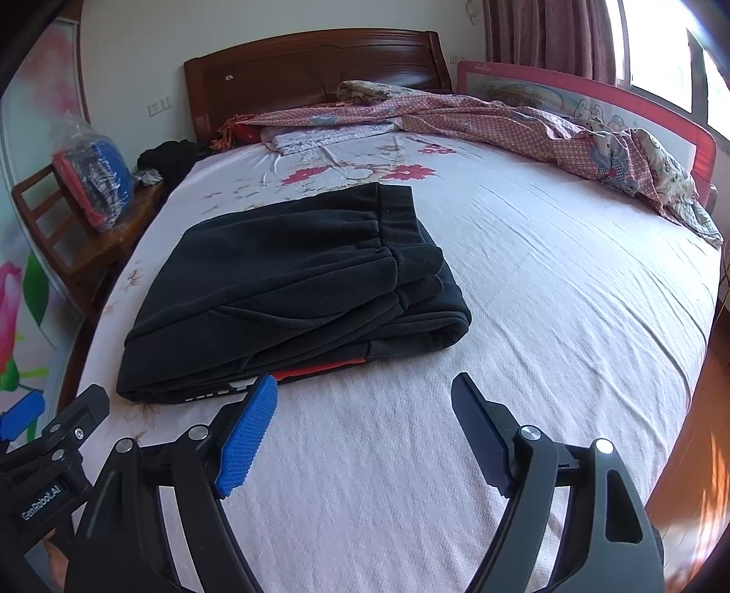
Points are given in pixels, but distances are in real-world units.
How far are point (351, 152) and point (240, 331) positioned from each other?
71.2 centimetres

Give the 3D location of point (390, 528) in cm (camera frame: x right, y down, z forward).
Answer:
(1.5, 13.5, 13.2)

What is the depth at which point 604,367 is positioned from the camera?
186 millimetres

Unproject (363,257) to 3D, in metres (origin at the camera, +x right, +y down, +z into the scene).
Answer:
(-0.002, -0.033, 0.184)

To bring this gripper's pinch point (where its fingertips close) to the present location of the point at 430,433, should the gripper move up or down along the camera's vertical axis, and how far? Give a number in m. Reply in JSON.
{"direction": "down", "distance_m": 0.050}

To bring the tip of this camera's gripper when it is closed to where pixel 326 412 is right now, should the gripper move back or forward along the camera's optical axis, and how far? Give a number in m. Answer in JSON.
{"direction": "forward", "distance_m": 0.064}

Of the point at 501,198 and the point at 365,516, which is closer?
the point at 365,516

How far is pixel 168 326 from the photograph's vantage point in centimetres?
17.6

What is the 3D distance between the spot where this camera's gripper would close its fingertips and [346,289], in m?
0.07

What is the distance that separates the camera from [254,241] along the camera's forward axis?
26.4 centimetres

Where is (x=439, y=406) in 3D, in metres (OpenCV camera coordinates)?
(0.053, 0.072, 0.189)

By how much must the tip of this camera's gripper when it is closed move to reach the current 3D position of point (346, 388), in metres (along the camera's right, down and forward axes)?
(-0.015, 0.025, 0.076)

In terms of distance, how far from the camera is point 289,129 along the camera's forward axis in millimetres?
1023

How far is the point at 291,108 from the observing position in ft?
4.62

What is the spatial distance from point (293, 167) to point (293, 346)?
0.61 metres

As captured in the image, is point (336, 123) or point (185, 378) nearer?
point (185, 378)

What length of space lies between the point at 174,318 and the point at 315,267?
0.12 meters

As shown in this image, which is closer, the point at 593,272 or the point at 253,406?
the point at 253,406

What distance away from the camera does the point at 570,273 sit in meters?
0.28

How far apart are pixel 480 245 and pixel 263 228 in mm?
254

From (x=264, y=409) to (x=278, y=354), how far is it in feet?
0.28

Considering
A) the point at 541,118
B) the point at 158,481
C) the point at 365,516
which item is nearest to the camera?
the point at 158,481

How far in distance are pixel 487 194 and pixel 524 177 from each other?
0.18 metres

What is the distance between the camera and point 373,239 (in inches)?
9.44

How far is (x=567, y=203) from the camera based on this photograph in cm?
41.7

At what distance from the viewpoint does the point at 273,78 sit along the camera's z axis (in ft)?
4.08

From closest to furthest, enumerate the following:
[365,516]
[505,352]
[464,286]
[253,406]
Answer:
[253,406] < [365,516] < [505,352] < [464,286]
